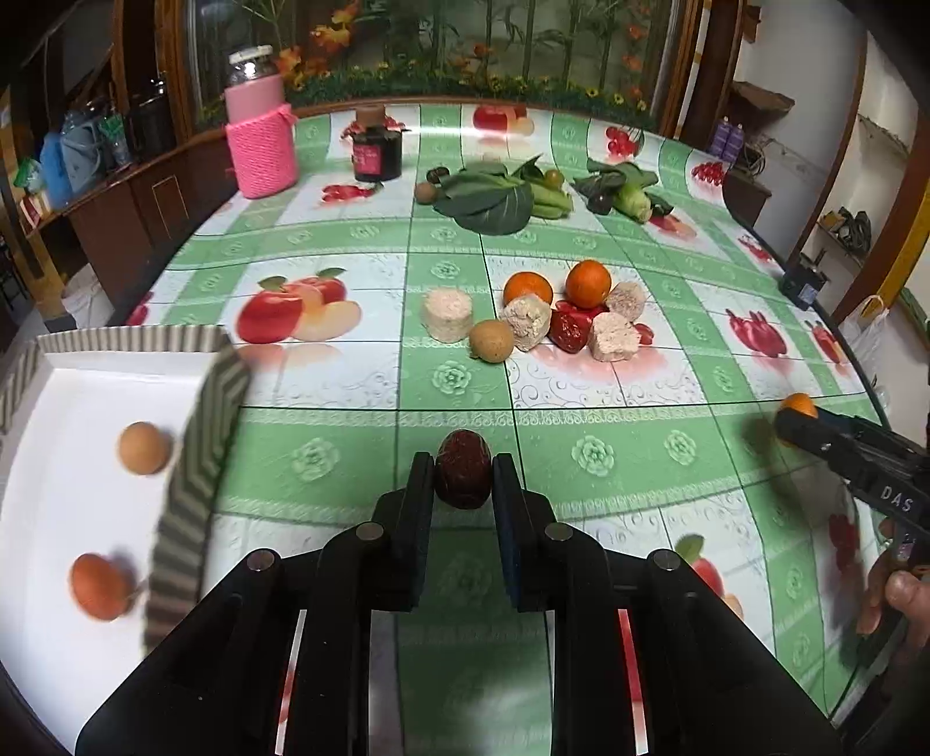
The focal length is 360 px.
Q: In image pixel coordinates, with x growing rightward, does the dark jar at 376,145 have a smaller x value than the mandarin at 589,282?
A: yes
Q: Suppose one were moved onto the camera's line of sight to the other, both keeping their distances. Which of the small tan round fruit at 492,337 or the dark jar would be blocked?
A: the dark jar
Q: Is the statement that the dark jar outsizes the mandarin at 589,282 in real life untrue?
A: no
Q: If the left arm grips the dark jar across its width and the right arm grips the mandarin at 589,282 the same way, which arm's gripper is open narrower, left arm or right arm?
A: right arm
Q: Trimming a strip off just one side edge, which side, left or right, would you crop to cut out the mandarin at 589,282 but keep the dark jar?
A: right
Q: If a waterline drawn on the image rose steadily from its bottom edge, which of the mandarin at 589,282 or the dark jar would it reach last?
A: the dark jar
